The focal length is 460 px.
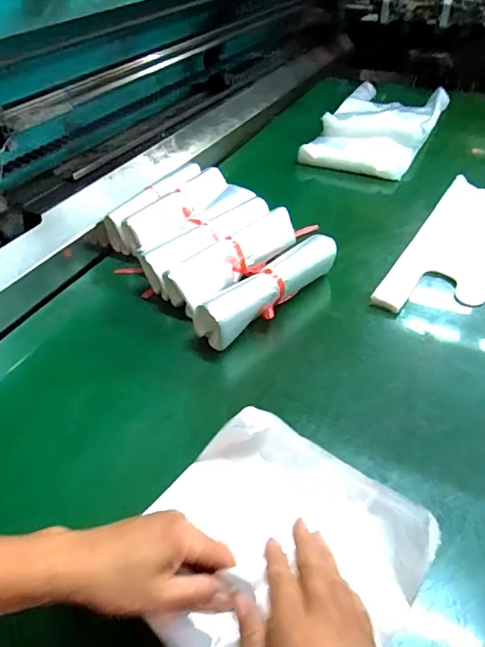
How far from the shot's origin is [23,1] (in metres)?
0.446

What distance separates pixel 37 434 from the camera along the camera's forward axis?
47.9 centimetres

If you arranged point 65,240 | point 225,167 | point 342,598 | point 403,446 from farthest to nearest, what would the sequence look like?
point 225,167
point 65,240
point 403,446
point 342,598

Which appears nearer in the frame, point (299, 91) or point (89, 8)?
point (89, 8)

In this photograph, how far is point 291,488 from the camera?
1.285ft

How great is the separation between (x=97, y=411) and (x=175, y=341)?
0.118 meters

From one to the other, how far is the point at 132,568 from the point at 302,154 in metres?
0.742

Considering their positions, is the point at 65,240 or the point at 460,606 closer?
the point at 460,606

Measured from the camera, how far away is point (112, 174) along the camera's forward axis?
68.4 centimetres

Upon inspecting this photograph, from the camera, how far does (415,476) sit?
0.408 meters

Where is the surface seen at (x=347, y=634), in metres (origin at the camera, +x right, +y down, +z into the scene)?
(0.059, 0.174, 0.255)

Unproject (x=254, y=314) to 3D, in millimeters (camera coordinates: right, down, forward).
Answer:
(14, -11, 529)

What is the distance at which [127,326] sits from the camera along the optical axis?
57.2 centimetres

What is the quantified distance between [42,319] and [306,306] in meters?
0.338

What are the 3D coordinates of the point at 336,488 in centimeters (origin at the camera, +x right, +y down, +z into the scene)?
(7.9, 13.8, 38.1)

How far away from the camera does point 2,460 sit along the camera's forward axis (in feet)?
1.503

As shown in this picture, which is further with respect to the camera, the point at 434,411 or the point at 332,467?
the point at 434,411

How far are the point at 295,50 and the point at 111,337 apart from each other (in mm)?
884

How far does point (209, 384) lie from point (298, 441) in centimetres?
13.4

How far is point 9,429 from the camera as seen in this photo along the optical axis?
0.486 meters

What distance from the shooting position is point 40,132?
547 millimetres

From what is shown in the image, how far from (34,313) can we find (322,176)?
21.87 inches

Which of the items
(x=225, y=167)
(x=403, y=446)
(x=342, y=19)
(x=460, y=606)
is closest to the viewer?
(x=460, y=606)
